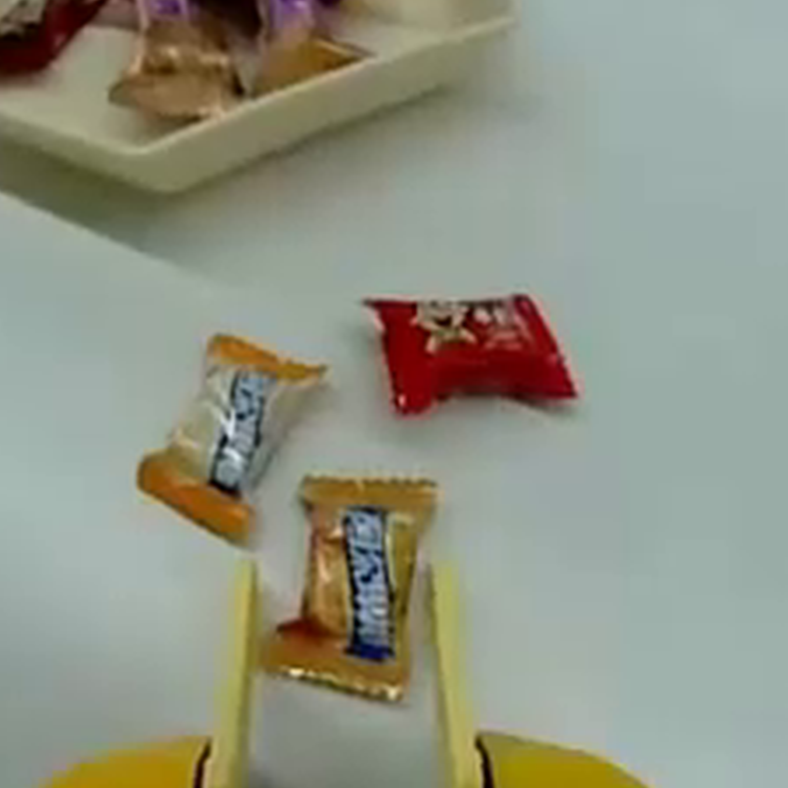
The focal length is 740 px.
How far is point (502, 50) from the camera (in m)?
0.23
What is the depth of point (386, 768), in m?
0.13
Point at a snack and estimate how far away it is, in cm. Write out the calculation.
Pixel: (250, 397)
Edge pixels: (186, 515), (265, 350)
Span in pixels = sqrt((265 - 186)^2 + (515 - 350)^2) = 183 px
True span ≈ 3.9 cm
Distance = focal length * true span / span in pixels = 740 * 3.9 / 183 = 15.8 cm
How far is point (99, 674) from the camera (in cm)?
13.5
